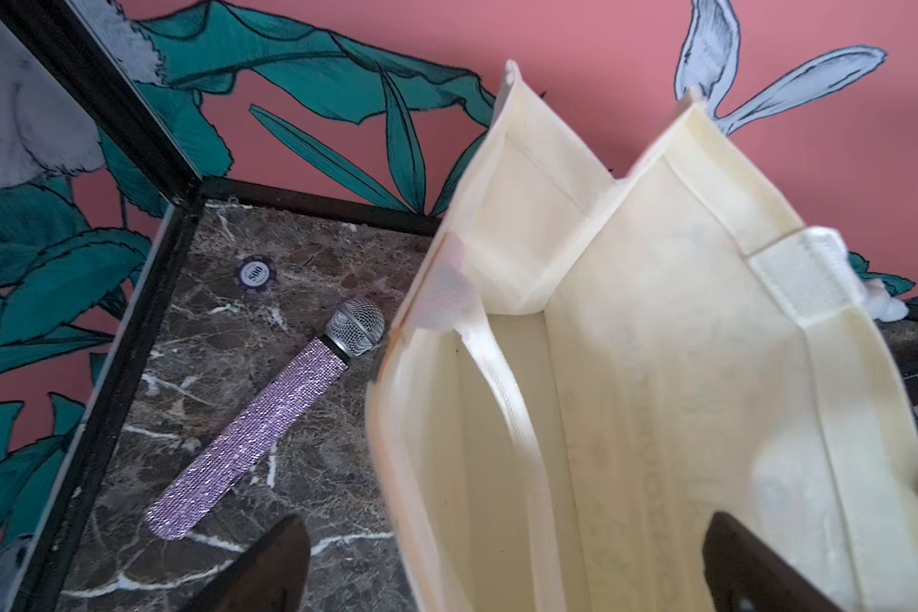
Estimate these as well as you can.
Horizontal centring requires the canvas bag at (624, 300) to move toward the left.
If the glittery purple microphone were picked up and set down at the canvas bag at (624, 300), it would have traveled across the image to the right.
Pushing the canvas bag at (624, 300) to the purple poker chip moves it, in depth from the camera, farther
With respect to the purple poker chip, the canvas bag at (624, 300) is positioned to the right in the frame.
